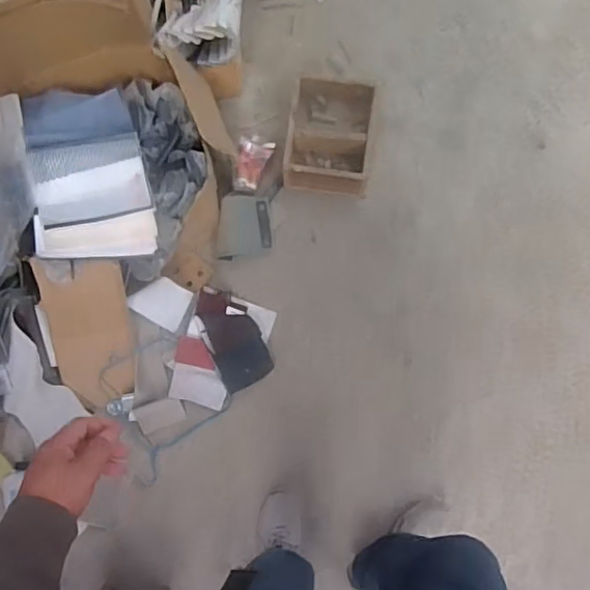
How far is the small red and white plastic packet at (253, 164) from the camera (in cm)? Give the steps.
Edges: (256, 136), (245, 191)
Physical size ~ 14.6 cm
Size in the image = sqrt((256 - 245)**2 + (191 - 136)**2) = 56 px
Focal length ~ 580 px
Depth = focal length * physical size / size in the image = 580 * 14.6 / 56 = 151.2 cm
